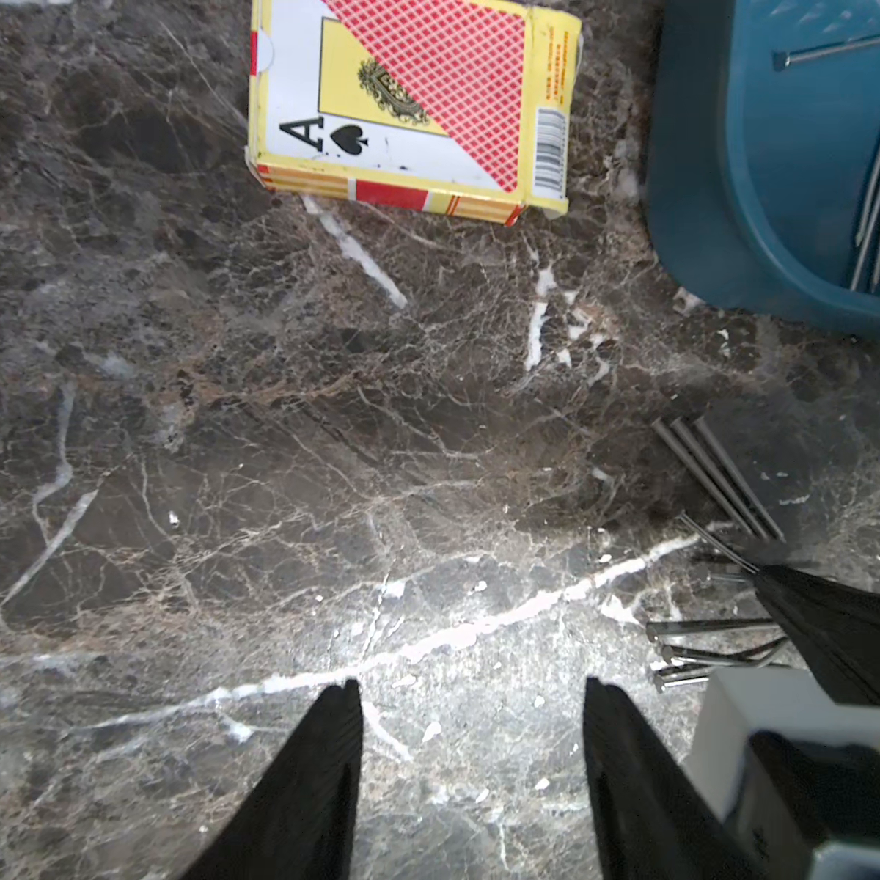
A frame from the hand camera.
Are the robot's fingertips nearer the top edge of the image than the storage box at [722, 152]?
no

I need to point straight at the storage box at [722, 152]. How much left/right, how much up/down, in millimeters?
71 right and 90 up

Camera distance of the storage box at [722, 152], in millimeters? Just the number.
141

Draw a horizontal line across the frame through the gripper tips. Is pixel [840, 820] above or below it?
below

